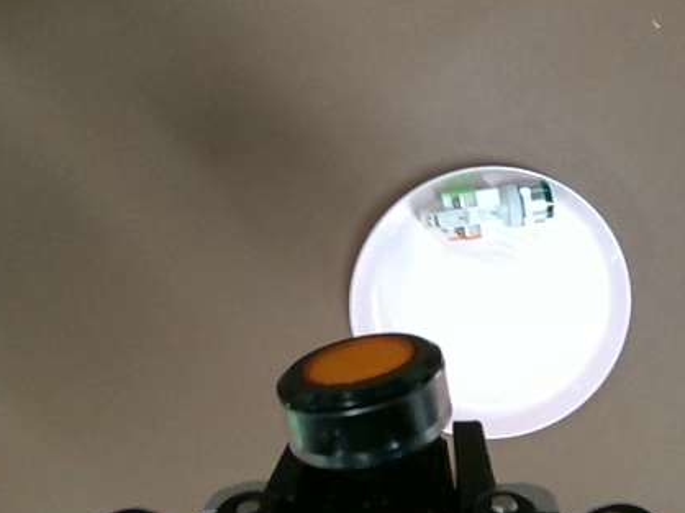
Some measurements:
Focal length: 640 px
**Wider than 6cm? I mean the switch. Yes or no?**
No

**Which one's nearer, the switch or the pink plate? Tell me briefly.**
Looks like the switch.

**dist the switch at (364, 404) to the pink plate at (561, 353)? Tell me briefly.**
Somewhere around 33.6cm.

